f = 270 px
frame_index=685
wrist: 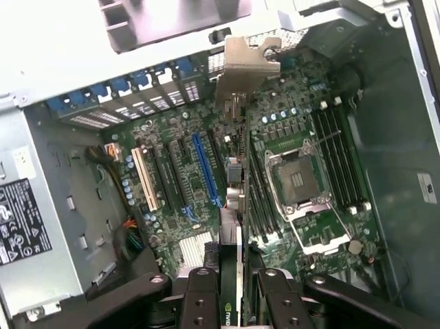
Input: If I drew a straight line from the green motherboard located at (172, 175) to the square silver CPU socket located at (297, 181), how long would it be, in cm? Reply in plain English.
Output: Straight-line distance, the green motherboard located at (172, 175) to the square silver CPU socket located at (297, 181): 17.0 cm.
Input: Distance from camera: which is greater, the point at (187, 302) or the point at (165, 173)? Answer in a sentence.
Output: In this photo, of the point at (187, 302) and the point at (165, 173), the more distant one is the point at (165, 173).
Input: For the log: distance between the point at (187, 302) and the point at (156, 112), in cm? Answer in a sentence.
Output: The distance separating the point at (187, 302) and the point at (156, 112) is roughly 31.3 cm.
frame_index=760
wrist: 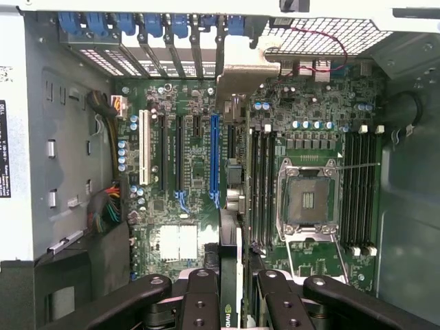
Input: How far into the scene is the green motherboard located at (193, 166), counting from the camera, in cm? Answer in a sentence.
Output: The green motherboard located at (193, 166) has a depth from the camera of 32.6 cm.
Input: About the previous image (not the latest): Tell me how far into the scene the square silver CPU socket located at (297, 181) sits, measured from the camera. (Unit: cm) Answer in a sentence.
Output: Measured from the camera, the square silver CPU socket located at (297, 181) is 37.2 cm away.
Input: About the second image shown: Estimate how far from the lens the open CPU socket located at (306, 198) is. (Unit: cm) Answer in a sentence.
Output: The open CPU socket located at (306, 198) has a depth from the camera of 33.2 cm.
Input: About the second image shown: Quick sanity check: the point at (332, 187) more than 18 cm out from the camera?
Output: yes
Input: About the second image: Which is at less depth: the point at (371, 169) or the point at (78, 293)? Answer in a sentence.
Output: Between the point at (371, 169) and the point at (78, 293), the one closer to the camera is the point at (78, 293).
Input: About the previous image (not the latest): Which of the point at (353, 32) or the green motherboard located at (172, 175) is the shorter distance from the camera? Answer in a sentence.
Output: Of the point at (353, 32) and the green motherboard located at (172, 175), the shallower in depth is the point at (353, 32).
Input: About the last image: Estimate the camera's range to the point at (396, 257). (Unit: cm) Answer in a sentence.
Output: The range from the camera to the point at (396, 257) is 30.6 cm.
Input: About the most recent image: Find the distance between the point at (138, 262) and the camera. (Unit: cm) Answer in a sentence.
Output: The z-distance from the camera to the point at (138, 262) is 33.3 cm.
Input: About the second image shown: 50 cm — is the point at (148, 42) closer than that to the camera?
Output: yes
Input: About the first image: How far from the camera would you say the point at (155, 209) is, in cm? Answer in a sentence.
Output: The point at (155, 209) lies at roughly 35.6 cm from the camera.
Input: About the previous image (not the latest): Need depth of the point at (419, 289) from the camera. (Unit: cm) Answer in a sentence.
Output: As far as I can tell, the point at (419, 289) is 32.5 cm from the camera.
